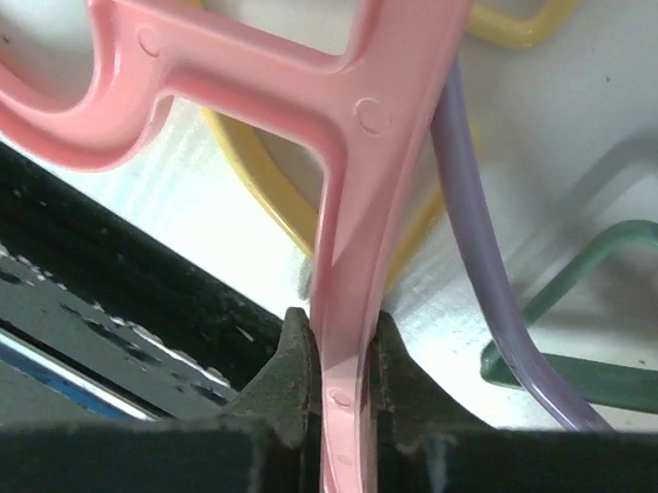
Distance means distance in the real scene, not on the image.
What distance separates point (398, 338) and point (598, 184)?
56mm

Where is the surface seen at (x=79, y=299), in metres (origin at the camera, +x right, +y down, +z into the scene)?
(-0.085, 0.018, 0.176)

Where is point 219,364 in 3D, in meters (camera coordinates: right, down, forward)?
(-0.039, 0.042, 0.182)

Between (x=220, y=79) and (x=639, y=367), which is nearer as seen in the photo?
(x=220, y=79)

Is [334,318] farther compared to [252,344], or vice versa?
[252,344]

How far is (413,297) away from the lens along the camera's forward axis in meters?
0.140

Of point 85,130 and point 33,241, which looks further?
point 33,241

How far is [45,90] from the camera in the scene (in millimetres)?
131

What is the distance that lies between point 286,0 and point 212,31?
0.063ft

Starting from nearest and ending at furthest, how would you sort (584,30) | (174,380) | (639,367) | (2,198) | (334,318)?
1. (584,30)
2. (334,318)
3. (639,367)
4. (2,198)
5. (174,380)

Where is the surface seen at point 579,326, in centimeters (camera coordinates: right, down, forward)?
(6.7, 2.1, 13.1)

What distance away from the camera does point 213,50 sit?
0.316ft

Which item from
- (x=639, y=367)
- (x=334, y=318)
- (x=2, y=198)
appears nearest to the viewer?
(x=334, y=318)

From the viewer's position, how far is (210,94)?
10.1 cm

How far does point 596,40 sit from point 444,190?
0.130 ft

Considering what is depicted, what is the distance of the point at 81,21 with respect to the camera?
119mm

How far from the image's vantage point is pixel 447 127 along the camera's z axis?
91 mm

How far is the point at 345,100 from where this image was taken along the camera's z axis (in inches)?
3.60

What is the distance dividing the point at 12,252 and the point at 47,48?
0.253 ft

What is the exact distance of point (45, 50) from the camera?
12.5 centimetres

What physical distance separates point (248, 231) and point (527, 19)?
0.085 m

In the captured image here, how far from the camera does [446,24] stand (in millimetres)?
80

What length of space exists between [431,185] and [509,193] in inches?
0.71
